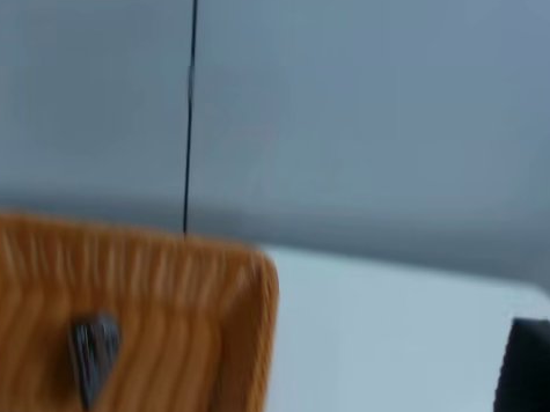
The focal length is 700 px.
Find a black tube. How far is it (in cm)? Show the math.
Position in the image: (95, 355)
Edge pixels: (94, 315), (94, 404)
Apparent size = 404 - 315 = 89 px
Real size ≈ 6.6 cm
Depth = focal length × real size / apparent size = 700 × 6.6 / 89 = 51.9 cm
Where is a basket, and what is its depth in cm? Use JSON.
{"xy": [183, 346], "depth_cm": 63.8}
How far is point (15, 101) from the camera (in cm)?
64.9
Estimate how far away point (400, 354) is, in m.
0.662
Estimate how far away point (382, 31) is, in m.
0.545
